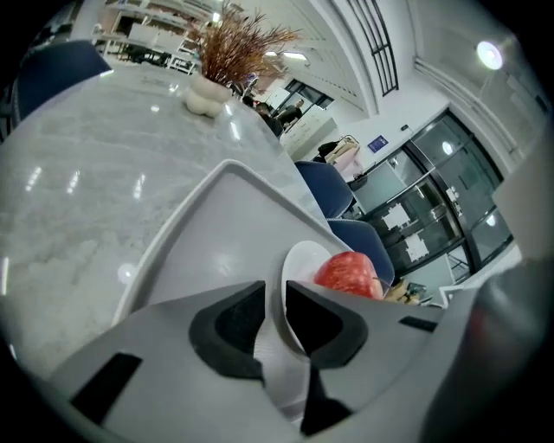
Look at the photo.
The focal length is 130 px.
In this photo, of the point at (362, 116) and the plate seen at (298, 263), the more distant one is the point at (362, 116).
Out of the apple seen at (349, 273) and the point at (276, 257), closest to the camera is the apple seen at (349, 273).
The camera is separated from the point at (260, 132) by 16.5 in.
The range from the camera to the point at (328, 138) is 124.9 in.
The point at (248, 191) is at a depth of 6.7 in.
